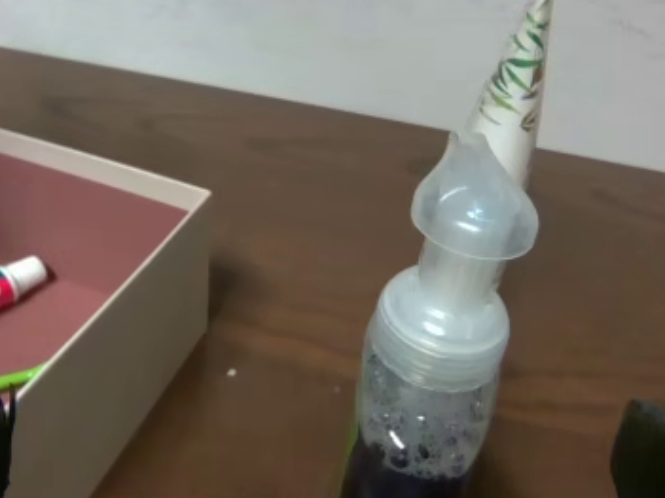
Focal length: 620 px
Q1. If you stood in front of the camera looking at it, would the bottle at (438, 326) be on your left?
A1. Yes

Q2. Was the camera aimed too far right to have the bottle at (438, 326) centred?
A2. No

